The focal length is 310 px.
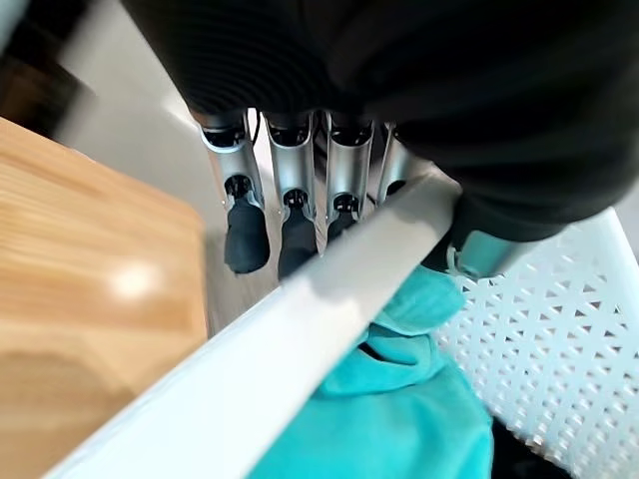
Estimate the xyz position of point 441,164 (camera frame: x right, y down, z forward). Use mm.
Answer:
(26, -21, 69)

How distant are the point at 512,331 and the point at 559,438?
8.9cm

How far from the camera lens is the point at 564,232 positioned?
160mm

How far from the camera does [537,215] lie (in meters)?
0.070

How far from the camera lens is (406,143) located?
71 mm

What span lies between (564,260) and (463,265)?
0.337 ft

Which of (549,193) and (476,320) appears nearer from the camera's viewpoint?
(549,193)

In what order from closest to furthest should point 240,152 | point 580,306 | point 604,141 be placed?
point 604,141
point 240,152
point 580,306

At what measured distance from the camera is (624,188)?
6.0cm

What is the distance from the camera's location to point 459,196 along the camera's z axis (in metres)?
0.096

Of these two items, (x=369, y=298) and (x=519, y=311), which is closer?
(x=369, y=298)

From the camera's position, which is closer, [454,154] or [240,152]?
[454,154]

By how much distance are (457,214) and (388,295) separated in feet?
0.119

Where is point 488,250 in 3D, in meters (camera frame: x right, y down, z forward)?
(0.046, -0.002, 0.089)

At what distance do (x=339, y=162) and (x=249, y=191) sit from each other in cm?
4.2

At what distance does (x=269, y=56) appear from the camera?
0.065 m

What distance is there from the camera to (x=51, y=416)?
20.2cm

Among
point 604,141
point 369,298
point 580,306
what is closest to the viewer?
point 604,141

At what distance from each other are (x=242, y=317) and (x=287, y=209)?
10.0 centimetres

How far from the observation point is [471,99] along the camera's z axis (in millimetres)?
52

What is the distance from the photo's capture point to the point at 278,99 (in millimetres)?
79

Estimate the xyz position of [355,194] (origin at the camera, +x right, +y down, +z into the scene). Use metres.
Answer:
(0.014, -0.031, 0.145)

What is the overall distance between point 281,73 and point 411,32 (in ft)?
0.107
